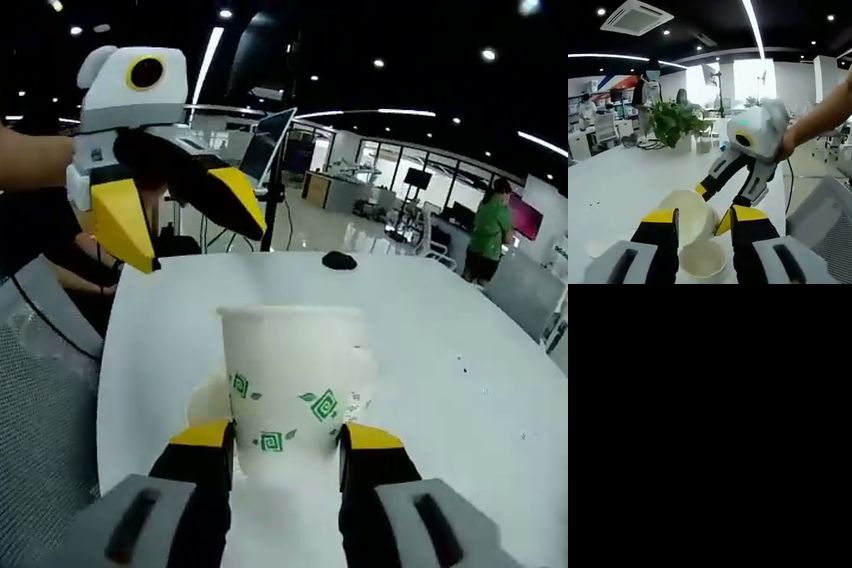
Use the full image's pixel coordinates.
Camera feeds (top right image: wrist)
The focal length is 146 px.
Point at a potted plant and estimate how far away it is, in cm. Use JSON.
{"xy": [668, 119], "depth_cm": 73.9}
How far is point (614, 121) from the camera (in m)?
2.61
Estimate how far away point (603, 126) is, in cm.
243.4
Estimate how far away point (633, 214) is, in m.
0.37
